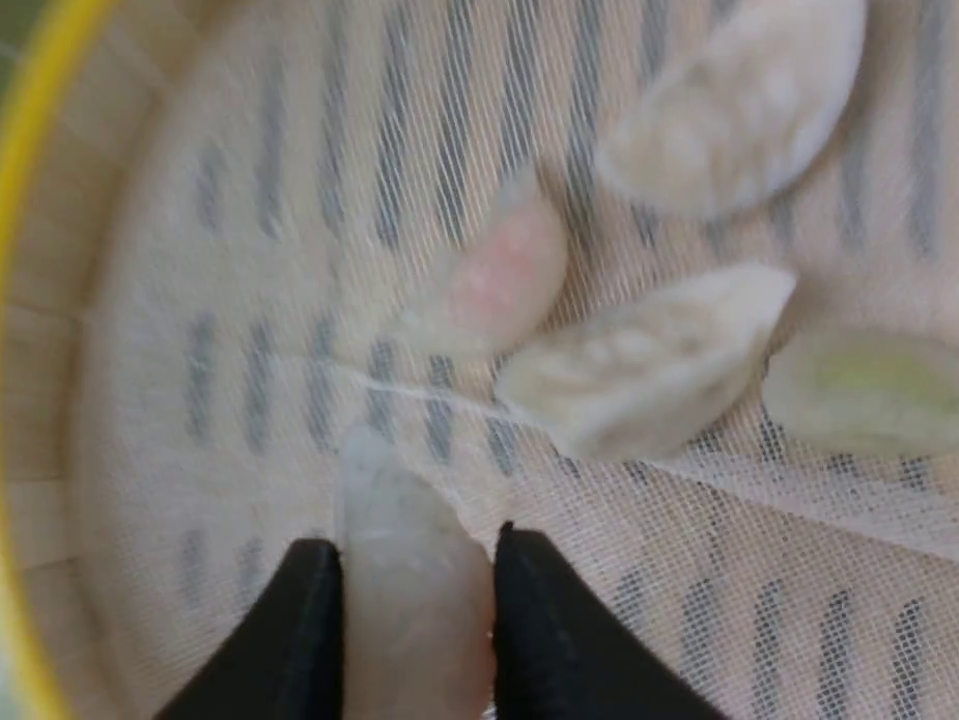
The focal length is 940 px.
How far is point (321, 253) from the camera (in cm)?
20.2
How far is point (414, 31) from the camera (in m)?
0.199
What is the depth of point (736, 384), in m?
0.182
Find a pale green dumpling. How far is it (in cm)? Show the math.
Pixel: (869, 391)
Endpoints: (893, 454), (898, 336)
Span in the image = √((898 - 893)² + (454 - 336)²) = 118 px
True span ≈ 2.3 cm
Depth = focal length × true span / span in the image = 940 × 2.3 / 118 = 18.3 cm
